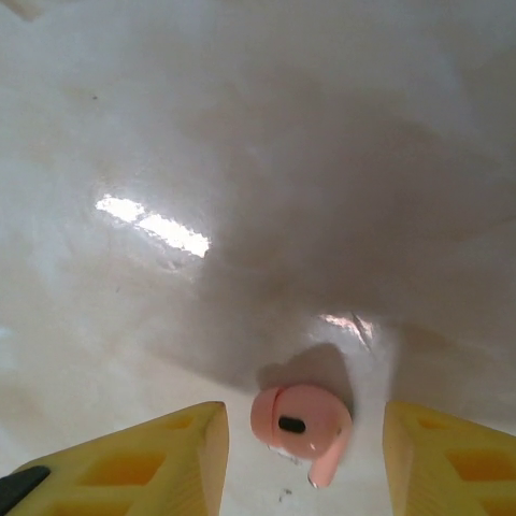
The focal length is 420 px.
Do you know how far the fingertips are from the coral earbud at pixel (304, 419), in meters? 0.007 m.
